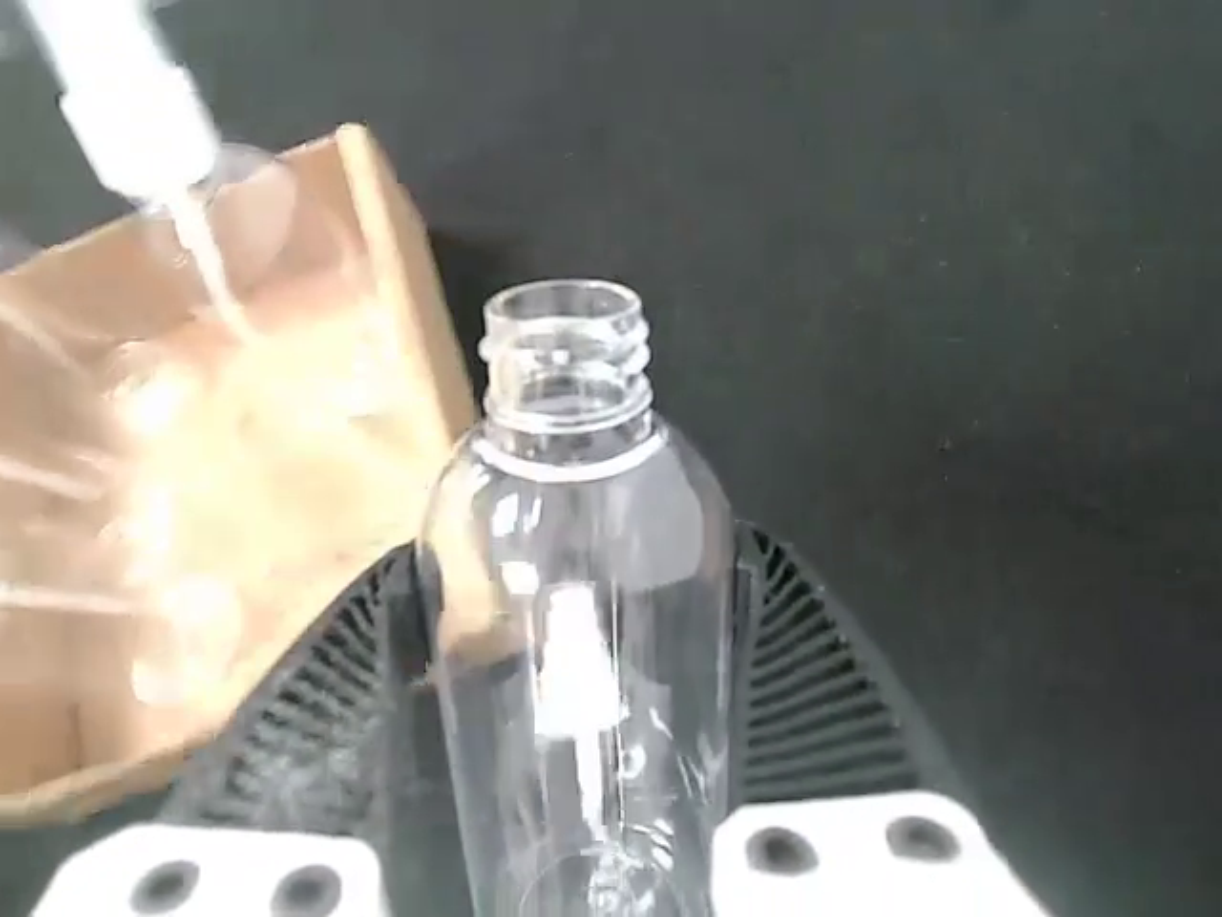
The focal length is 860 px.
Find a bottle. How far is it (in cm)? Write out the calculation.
Location: (575, 545)
Endpoints: (434, 597), (730, 597)
Size in the image = 730 - 434 = 296 px
Actual size ≈ 4.0 cm
Distance = focal length * actual size / size in the image = 860 * 4.0 / 296 = 11.6 cm
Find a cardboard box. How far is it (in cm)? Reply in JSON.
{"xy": [291, 520], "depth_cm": 27.6}
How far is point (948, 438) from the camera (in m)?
0.243
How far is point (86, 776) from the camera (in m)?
0.224
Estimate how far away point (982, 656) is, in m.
0.224
